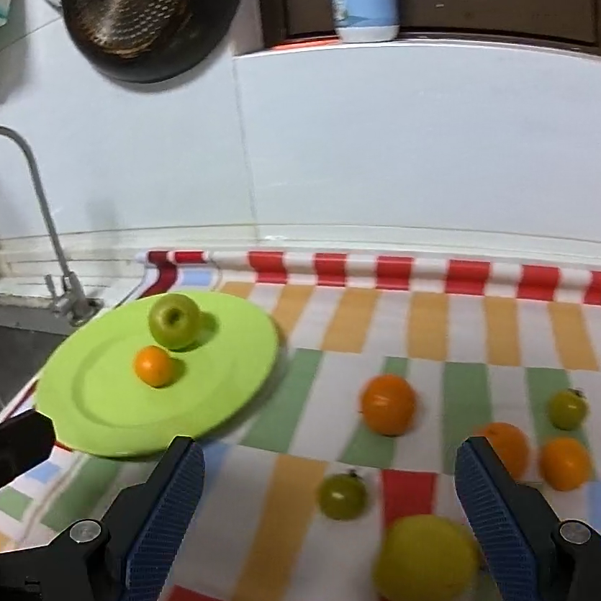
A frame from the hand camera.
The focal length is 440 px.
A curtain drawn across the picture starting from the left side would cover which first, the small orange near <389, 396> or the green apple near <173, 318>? The green apple
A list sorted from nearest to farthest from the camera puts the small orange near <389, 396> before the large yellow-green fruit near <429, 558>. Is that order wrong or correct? Wrong
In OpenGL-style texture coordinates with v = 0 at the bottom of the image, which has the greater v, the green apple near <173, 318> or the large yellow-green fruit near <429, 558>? The green apple
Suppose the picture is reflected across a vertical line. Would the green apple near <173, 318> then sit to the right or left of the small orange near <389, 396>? Right
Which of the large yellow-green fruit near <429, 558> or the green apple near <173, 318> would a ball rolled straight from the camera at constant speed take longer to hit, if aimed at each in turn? The green apple
